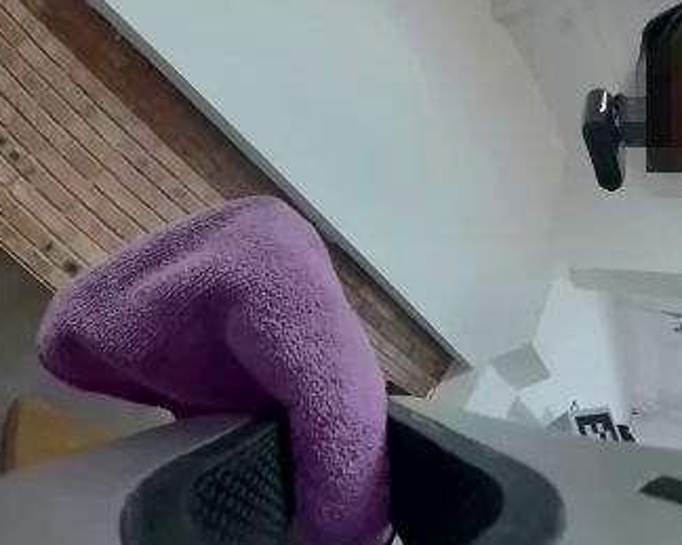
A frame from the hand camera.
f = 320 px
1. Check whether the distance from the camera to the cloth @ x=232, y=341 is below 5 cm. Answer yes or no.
no
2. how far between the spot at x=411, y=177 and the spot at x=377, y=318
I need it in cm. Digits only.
57.0
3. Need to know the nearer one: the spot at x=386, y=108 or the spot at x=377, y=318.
spot at x=386, y=108
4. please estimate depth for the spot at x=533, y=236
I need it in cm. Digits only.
162.8
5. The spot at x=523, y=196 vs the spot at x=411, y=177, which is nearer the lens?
spot at x=411, y=177
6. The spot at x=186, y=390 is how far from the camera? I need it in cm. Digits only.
9.3
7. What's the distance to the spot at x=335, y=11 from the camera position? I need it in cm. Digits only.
87.9
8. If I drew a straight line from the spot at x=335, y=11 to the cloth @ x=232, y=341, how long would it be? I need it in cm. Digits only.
120.3
